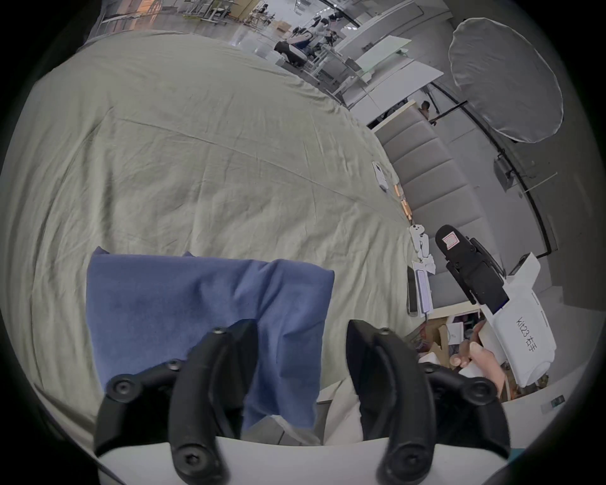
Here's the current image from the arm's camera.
<question>What's farther from the viewpoint: pixel <426, 127> or pixel <324, 370>? Reply in plain English.</question>
<answer>I'd go with pixel <426, 127>.</answer>
<question>I want to know how far pixel <362, 120> is from pixel <347, 110>. Reply in plain English.</question>
<answer>The distance is about 204.0 centimetres.</answer>
<question>Pick the farther one: pixel <374, 107> or pixel <390, 243>. Reply in plain English.</question>
<answer>Pixel <374, 107> is farther.</answer>
<question>How far from the camera would you say pixel <211, 119> is? Reply in plain English.</question>
<answer>Close to 24.1 centimetres.</answer>
<question>need distance pixel <374, 107> to pixel <426, 127>
Reply in plain English.</question>
<answer>Around 220.3 centimetres.</answer>
<question>which one closer to camera, pixel <362, 120> or pixel <347, 110>? Reply in plain English.</question>
<answer>Pixel <347, 110> is closest.</answer>
<question>Pixel <324, 370> from pixel <390, 243>, distance? Reply in plain English.</question>
<answer>Estimated: 41.3 centimetres.</answer>
